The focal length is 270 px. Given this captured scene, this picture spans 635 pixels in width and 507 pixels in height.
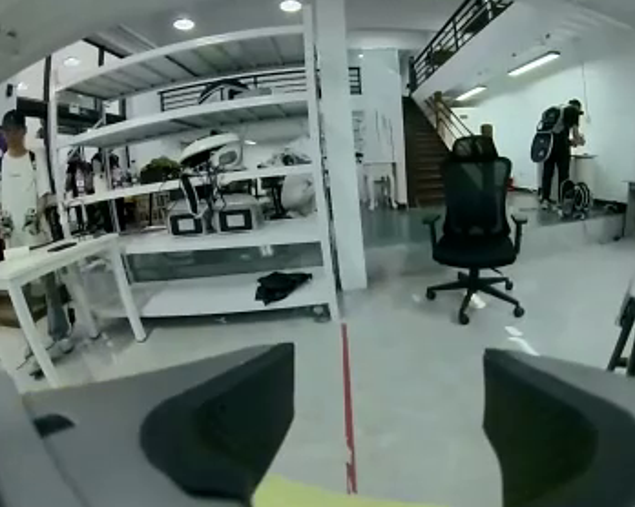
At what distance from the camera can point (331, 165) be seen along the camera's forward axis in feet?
6.482

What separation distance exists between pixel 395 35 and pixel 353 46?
48.72 inches

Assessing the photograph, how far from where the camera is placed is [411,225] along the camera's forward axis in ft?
9.655

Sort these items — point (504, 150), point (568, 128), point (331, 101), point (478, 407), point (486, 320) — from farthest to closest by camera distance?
point (504, 150)
point (568, 128)
point (331, 101)
point (486, 320)
point (478, 407)

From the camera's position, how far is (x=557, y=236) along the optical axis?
217.0cm

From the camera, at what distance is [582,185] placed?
2197 mm

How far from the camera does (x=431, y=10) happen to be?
4519 millimetres

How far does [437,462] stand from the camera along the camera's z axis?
800 millimetres

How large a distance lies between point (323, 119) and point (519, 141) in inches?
181.22

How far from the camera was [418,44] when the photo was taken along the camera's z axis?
6004 millimetres

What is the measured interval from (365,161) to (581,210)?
319.4 cm

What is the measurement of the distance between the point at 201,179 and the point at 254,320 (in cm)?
102.3

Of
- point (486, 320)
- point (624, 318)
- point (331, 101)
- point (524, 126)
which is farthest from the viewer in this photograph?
point (524, 126)

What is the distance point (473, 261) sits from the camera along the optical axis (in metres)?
1.413

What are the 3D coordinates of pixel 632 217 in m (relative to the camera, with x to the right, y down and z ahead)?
(3.686, -0.312, 1.936)

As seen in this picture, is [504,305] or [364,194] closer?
[504,305]

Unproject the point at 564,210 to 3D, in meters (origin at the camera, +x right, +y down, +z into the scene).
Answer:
(2.806, -0.434, 2.329)

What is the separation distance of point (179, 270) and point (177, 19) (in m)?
5.780

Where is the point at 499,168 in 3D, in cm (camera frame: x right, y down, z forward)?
(122.9, -57.4, 155.5)

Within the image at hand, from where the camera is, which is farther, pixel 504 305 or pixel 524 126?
pixel 524 126

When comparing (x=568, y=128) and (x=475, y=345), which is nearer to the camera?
(x=475, y=345)

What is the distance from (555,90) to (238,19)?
21.129ft

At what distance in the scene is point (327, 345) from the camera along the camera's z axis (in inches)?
63.79
